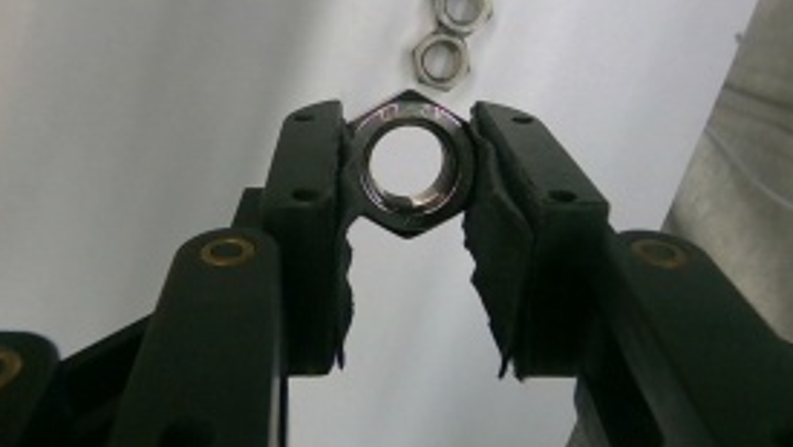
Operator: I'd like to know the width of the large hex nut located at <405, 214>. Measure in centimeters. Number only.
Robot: 2.0
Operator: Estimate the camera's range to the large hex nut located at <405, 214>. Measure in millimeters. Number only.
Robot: 96
